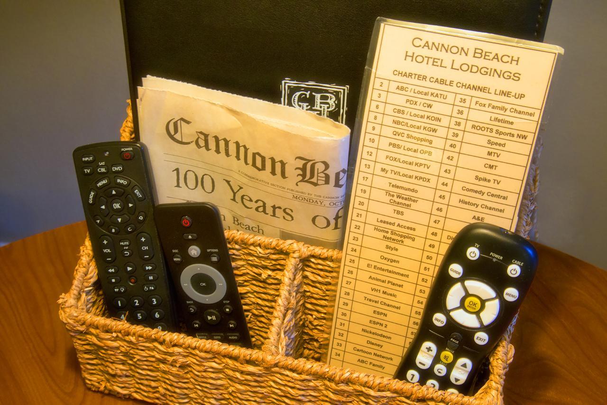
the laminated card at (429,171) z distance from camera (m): 0.624
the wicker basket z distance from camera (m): 0.625
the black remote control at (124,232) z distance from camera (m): 0.667
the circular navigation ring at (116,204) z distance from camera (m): 0.666
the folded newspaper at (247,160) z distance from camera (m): 0.674
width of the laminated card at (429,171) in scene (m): 0.133
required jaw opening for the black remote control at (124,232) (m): 0.052
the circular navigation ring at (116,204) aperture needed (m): 0.047
